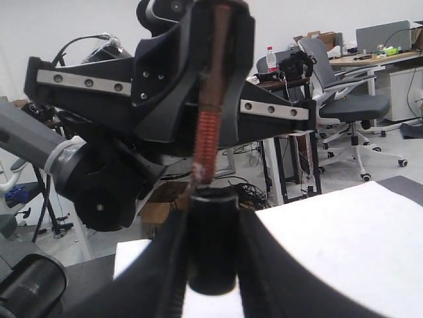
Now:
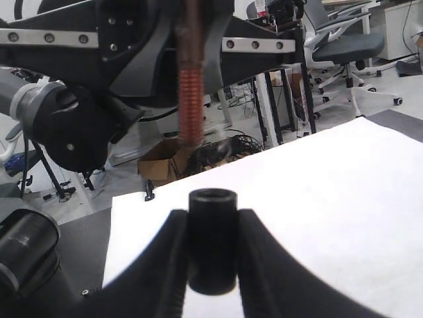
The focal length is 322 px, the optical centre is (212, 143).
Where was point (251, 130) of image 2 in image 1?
[255, 179]
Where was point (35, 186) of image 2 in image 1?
[31, 219]
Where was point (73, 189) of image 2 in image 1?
[70, 225]
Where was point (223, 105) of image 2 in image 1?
[227, 151]
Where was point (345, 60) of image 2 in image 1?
[351, 119]
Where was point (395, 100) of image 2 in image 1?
[400, 161]
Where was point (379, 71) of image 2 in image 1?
[383, 132]
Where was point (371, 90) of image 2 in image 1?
[375, 149]
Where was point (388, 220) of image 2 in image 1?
[404, 295]
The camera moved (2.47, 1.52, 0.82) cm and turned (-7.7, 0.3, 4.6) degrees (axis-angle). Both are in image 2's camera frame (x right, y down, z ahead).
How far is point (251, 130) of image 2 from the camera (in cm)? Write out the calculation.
Match in image 1: (255, 179)
Lens distortion: small
Without the rotation = (255, 179) rotated by (7.7, -0.3, -4.6) degrees = (254, 132)
Parallax in x = 254 - 251 = 3 px, too small to triangulate
Depth by eye ≈ 264.0 cm
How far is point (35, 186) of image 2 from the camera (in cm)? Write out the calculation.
Match in image 1: (31, 219)
Lens distortion: small
Without the rotation = (31, 219) rotated by (7.7, -0.3, -4.6) degrees = (38, 189)
Parallax in x = 38 - 35 = 3 px, too small to triangulate
Depth by eye ≈ 255.0 cm
